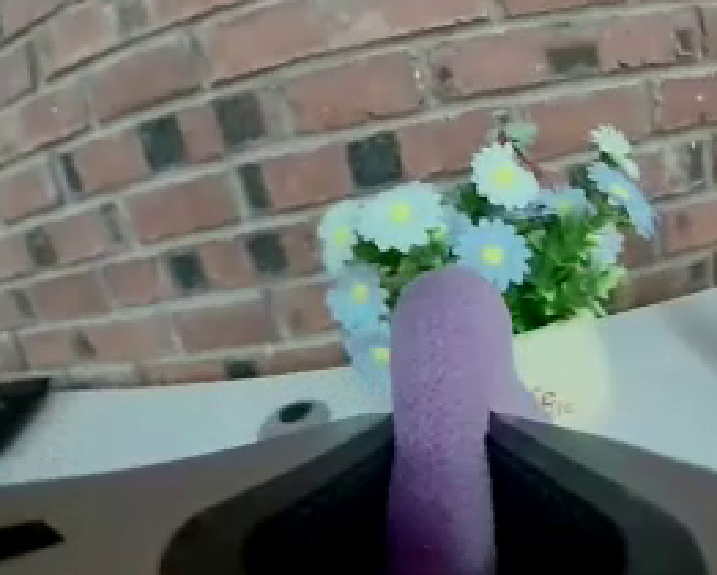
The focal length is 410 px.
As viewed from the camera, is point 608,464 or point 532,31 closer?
point 608,464

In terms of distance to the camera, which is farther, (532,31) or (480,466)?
(532,31)

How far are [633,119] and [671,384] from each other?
21.7 centimetres

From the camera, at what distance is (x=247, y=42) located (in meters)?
0.295

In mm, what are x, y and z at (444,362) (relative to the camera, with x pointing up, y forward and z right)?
(-19, 100, 20)

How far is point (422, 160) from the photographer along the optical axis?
0.317 m

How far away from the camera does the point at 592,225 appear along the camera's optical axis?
0.176 metres

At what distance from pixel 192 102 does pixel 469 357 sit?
32.5cm

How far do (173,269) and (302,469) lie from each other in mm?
353

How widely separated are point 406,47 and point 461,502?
0.983ft

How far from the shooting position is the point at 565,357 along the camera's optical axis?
21.4 centimetres

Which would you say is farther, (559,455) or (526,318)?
(526,318)

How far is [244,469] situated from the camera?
0.268 feet

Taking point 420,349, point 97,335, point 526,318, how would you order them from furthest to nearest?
1. point 97,335
2. point 526,318
3. point 420,349

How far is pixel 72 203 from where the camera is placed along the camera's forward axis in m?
0.379

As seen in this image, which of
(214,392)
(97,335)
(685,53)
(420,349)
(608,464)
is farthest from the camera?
(97,335)

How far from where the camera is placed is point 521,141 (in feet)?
0.983

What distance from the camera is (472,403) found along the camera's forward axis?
96 mm

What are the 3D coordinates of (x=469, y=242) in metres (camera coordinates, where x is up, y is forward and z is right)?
(0.019, 0.178, 0.049)

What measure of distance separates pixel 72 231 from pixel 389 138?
33.1 centimetres

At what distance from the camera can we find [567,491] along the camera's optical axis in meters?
0.069

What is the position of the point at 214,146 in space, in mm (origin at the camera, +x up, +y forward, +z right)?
(114, 336, -124)

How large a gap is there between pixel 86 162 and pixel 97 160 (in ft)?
0.047
